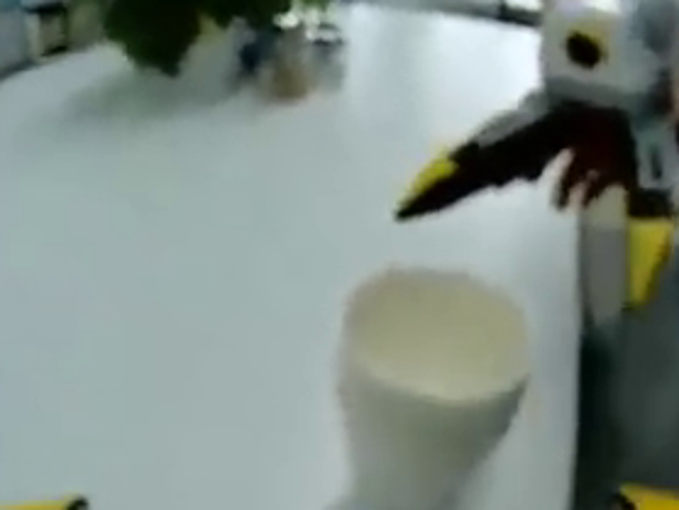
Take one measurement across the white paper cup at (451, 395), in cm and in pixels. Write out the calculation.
Physical span ≈ 6.4 cm
Edge pixels: (340, 395), (521, 395)
Apparent span = 521 - 340 = 181 px
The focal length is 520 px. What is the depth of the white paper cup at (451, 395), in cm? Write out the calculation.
Depth = focal length · physical span / apparent span = 520 · 6.4 / 181 = 18.4 cm
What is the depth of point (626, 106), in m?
0.26
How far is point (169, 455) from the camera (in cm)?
26.2
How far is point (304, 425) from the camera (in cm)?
28.3
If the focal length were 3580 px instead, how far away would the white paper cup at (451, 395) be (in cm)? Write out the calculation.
Depth = focal length · physical span / apparent span = 3580 · 6.4 / 181 = 126.6 cm
